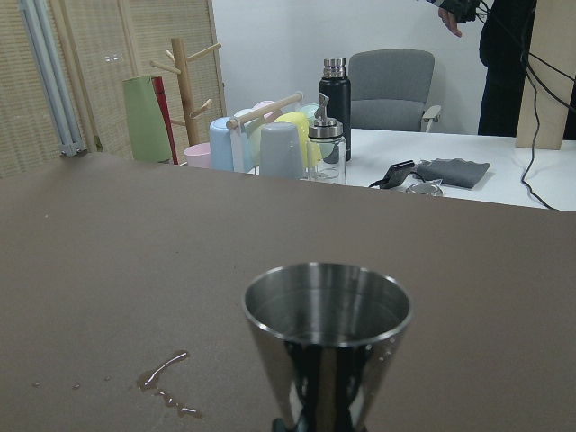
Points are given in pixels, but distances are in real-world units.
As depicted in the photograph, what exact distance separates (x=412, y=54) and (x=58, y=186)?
1.902 metres

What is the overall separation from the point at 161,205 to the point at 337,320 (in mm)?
413

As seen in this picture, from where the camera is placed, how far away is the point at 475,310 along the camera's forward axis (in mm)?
314

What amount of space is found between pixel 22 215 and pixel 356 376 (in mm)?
549

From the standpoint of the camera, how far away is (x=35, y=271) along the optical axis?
0.411 metres

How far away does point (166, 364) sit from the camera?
0.938 feet

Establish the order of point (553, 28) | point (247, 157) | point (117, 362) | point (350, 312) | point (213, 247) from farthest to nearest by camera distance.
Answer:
point (553, 28) → point (247, 157) → point (213, 247) → point (117, 362) → point (350, 312)

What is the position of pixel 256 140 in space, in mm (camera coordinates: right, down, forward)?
(-56, -133, 720)

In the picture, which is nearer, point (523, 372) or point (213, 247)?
point (523, 372)

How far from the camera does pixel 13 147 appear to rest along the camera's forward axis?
1.195 meters

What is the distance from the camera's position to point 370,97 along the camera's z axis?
2274mm

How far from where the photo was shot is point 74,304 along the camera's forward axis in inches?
14.04

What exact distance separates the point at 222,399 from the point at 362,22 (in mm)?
2383

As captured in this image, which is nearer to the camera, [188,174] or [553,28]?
[188,174]

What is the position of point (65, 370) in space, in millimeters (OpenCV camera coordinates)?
(-154, 105, 287)

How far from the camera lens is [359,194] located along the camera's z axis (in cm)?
52.6

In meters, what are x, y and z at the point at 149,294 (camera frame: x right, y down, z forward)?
(-0.120, 0.066, 0.363)

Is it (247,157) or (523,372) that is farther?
(247,157)

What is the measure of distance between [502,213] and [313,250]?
0.215m

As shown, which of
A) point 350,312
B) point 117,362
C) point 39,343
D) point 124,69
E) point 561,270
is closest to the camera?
point 350,312

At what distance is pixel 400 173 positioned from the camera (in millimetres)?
759

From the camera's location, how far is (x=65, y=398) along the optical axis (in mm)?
265

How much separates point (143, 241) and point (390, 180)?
475 millimetres
